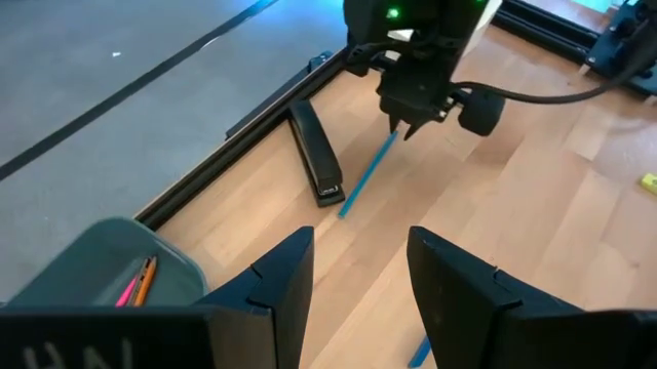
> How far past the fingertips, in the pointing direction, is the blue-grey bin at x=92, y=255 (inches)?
7.5 inches
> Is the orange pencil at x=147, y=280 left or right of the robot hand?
left
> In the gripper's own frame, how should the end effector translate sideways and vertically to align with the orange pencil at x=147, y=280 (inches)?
8.4 inches to the left, 6.5 inches down
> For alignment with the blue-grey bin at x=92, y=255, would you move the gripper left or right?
left
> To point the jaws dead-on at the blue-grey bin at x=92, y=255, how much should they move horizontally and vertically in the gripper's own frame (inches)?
9.9 inches to the left, 4.8 inches down
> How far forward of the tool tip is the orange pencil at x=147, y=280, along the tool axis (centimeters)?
20.9 centimeters
